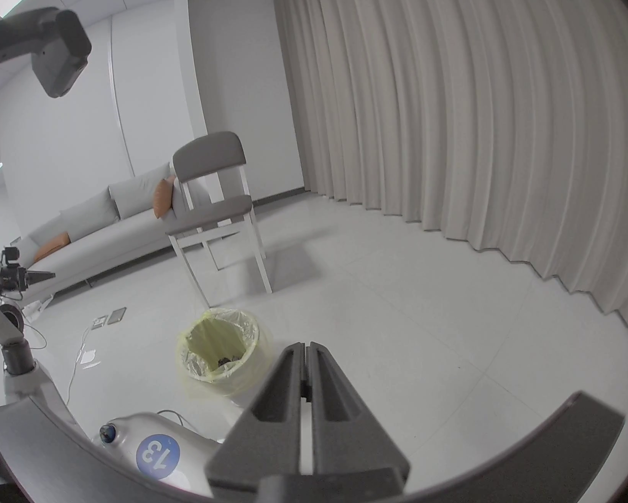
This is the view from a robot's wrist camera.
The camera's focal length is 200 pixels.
> what's the real distance the surface at (332,207) to the surface at (261,340)
A rough figure will do.
1.7 m
> Answer this for the image: the surface at (422,144) closer to the camera than the surface at (200,79)? Yes or no?
yes
> How far is the surface at (422,144) from the surface at (346,244)? A rough figure will do.
0.8 m
> The surface at (250,317) closer than 0.25 m to the lens? Yes or no?
no
